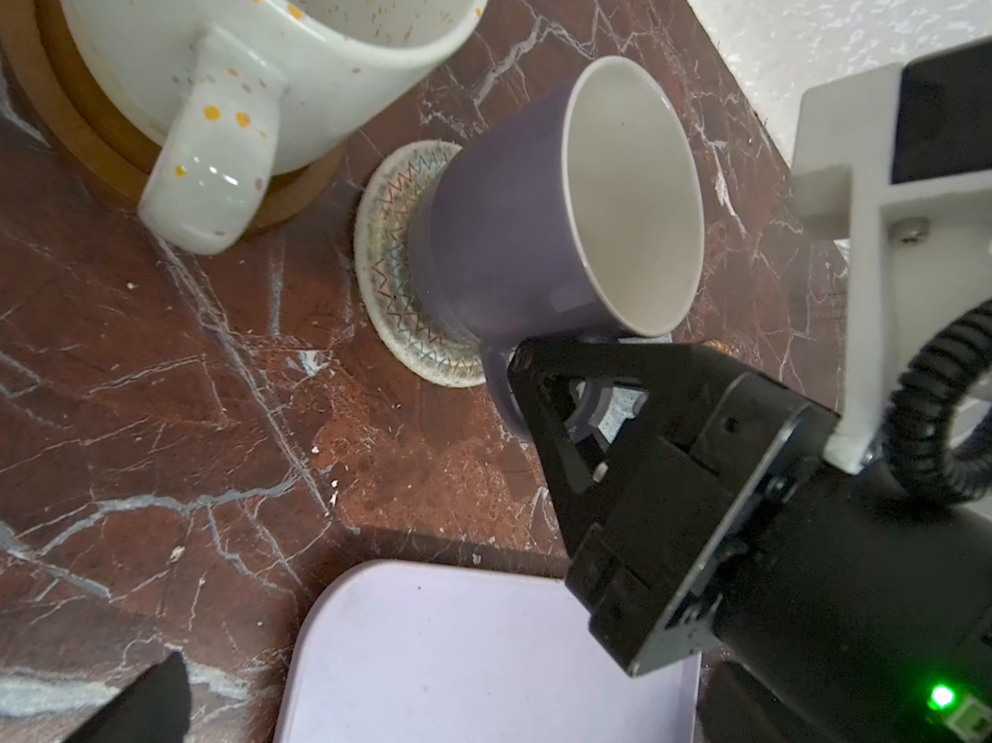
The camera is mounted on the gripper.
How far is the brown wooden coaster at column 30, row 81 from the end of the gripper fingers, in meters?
I'd put it at 0.182 m.
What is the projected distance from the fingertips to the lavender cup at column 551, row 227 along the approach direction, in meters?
That'd be 0.103 m.
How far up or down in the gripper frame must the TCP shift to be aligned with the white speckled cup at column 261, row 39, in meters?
Should be 0.098 m up.
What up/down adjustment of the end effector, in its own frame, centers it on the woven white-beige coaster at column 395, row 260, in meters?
In gripper coordinates, the vertical correction needed to align with the woven white-beige coaster at column 395, row 260 is 0.031 m up.
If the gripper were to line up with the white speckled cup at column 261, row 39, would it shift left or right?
Left, no doubt.
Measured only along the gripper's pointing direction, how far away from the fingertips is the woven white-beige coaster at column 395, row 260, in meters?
I'd say 0.167 m.
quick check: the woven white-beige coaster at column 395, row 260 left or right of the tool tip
Easy: left.
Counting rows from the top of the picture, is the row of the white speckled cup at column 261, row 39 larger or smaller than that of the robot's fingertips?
The row number is smaller for the white speckled cup at column 261, row 39.
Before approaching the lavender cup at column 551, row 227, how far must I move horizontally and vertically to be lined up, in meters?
Move the gripper 0.034 m to the right and 0.056 m up.
